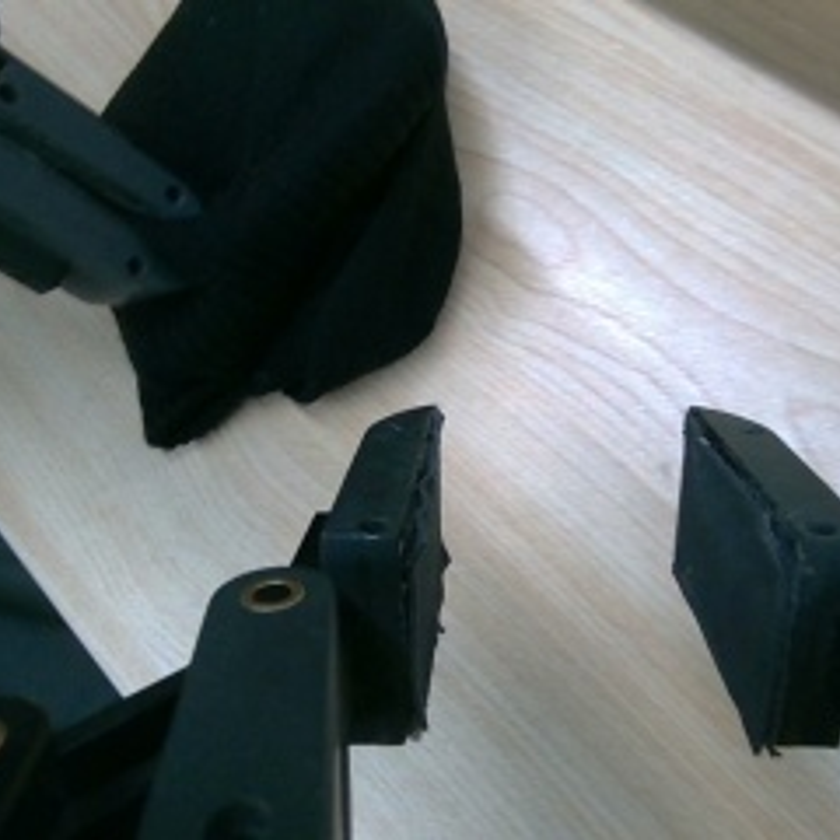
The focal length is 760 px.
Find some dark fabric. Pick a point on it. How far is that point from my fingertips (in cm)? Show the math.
Where the fingertips would meet: at (555, 463), depth ~ 11.2 cm
Dark fabric: at (278, 99), depth ~ 15.4 cm
Forward = object depth - fingertip depth = 15.4 - 11.2 = 4.2 cm
Right of the fingertips ~ -5.3 cm
Down from the fingertips ~ -7.1 cm
Total distance = sqrt(forward**2 + right**2 + down**2) = sqrt(4.2**2 + (-5.3)**2 + (-7.1)**2) = 9.8 cm
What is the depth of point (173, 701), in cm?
6.3
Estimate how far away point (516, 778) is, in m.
0.14
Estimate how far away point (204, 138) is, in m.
0.16
